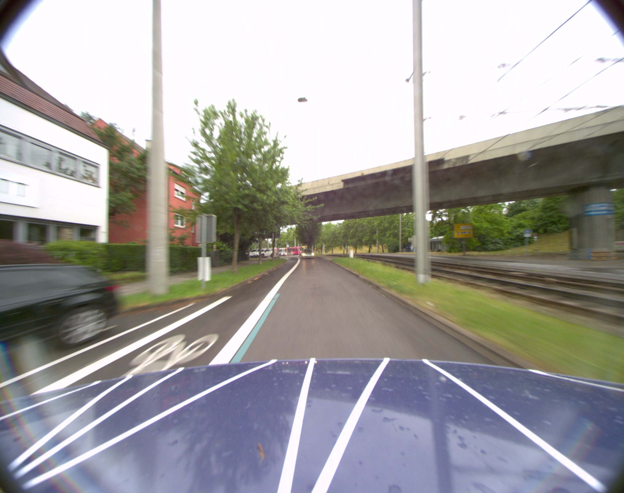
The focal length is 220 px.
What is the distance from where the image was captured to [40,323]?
3197mm

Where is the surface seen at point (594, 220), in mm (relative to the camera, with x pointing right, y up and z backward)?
(23767, 2381, -18530)

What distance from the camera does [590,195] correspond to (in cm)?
1867

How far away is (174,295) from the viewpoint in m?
7.11

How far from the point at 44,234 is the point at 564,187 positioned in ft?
121

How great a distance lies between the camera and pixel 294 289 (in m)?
8.76

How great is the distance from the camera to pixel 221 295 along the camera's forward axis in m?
7.72

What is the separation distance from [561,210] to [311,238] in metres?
48.4

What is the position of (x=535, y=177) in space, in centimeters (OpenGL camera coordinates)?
(1949, 631, -1926)

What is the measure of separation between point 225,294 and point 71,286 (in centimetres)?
430

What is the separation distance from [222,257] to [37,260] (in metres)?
12.3

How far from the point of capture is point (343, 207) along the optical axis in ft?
99.1

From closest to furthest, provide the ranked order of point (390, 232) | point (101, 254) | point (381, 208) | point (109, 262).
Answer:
1. point (101, 254)
2. point (109, 262)
3. point (381, 208)
4. point (390, 232)

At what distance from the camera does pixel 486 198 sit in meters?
21.8

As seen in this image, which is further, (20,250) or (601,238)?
(601,238)

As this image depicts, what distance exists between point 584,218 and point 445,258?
1330 centimetres

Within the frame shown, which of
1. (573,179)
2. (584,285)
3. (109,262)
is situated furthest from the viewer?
(573,179)

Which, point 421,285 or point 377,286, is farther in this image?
point 377,286

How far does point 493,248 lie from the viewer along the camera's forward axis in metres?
43.9

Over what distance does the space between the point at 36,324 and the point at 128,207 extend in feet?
66.4

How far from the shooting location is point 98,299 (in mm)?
4078

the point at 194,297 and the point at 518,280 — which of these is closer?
the point at 194,297

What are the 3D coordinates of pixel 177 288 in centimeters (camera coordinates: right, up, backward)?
(-548, -160, -886)
